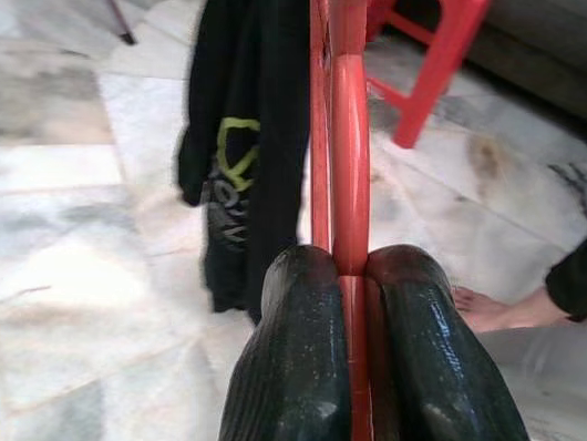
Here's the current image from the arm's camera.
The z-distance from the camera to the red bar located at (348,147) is 10 centimeters.
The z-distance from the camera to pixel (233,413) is 6 centimeters.
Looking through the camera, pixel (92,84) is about 110 centimeters away.
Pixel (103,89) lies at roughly 110 centimeters from the camera.
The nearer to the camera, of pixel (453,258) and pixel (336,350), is pixel (336,350).
